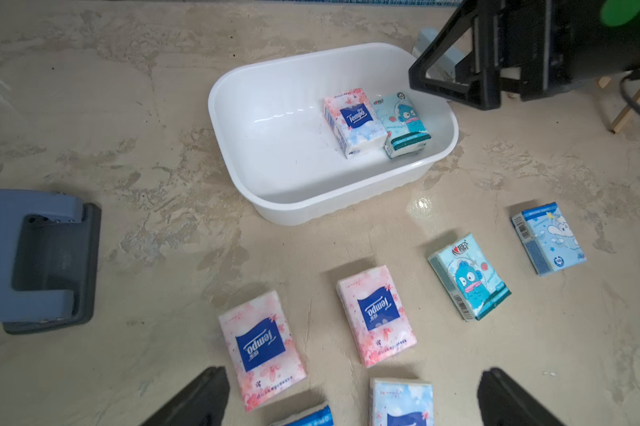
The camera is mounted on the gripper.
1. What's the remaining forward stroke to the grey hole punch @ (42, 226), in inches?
Still 5.7in.
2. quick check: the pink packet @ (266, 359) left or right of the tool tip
Confirmed: left.
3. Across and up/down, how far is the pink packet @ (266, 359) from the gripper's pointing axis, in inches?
Move the gripper 2.8in to the left and 3.6in down.
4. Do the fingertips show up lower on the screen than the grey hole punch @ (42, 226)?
Yes.
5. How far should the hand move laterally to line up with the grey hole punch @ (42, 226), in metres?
It comes to 0.273m to the left.
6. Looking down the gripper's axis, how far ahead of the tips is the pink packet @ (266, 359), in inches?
Estimated 3.2in.
